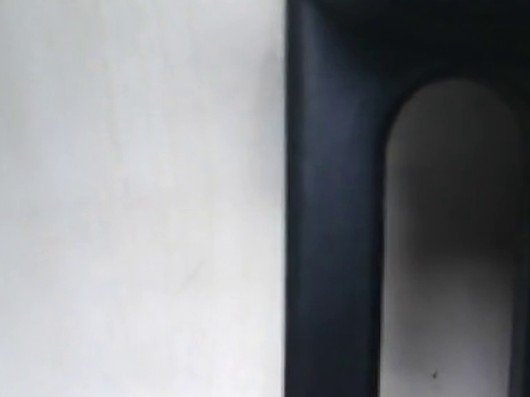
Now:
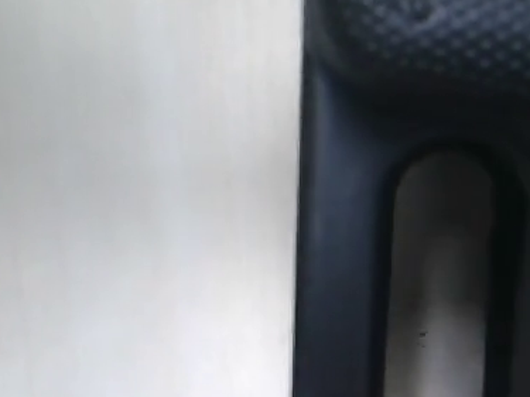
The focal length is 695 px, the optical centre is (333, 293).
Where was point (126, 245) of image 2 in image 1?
out of view
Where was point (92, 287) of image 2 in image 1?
out of view
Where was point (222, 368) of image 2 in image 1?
[120, 316]
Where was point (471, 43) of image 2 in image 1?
out of view
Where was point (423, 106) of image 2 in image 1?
moved
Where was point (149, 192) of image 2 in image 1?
[20, 110]
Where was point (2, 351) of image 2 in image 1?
out of view
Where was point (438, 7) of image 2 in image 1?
out of view
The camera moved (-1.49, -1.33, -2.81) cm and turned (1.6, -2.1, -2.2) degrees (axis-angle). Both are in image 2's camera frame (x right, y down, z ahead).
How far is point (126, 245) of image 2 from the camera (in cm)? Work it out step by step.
In image 1: out of view, so can't triangulate
Depth by eye ≈ 20.8 cm
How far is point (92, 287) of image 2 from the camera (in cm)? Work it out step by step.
In image 1: out of view, so can't triangulate
Depth by eye ≈ 21.2 cm
